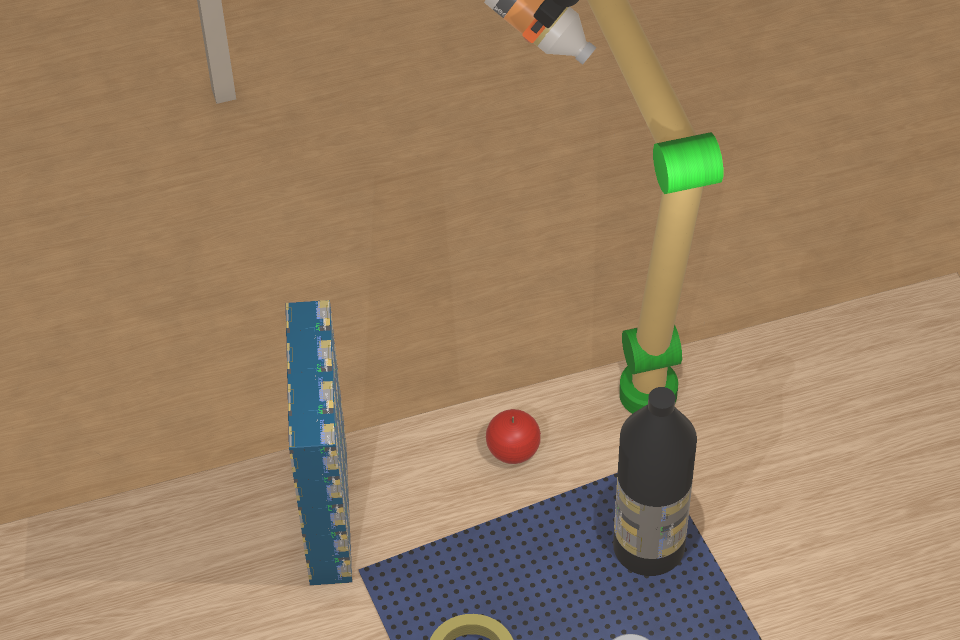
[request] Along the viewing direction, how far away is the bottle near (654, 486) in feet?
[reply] Approximately 8.1ft
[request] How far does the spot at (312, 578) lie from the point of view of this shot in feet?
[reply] Approximately 8.6ft
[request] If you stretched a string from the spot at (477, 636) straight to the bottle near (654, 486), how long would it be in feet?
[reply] Approximately 1.0ft
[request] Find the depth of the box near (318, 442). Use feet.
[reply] Approximately 7.9ft
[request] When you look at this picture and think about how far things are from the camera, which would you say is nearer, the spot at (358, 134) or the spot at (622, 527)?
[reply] The spot at (622, 527)
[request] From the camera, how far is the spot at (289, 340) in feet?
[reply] Approximately 8.2ft
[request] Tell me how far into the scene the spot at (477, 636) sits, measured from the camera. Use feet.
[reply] Approximately 8.5ft
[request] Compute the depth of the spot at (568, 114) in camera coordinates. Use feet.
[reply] Approximately 14.0ft
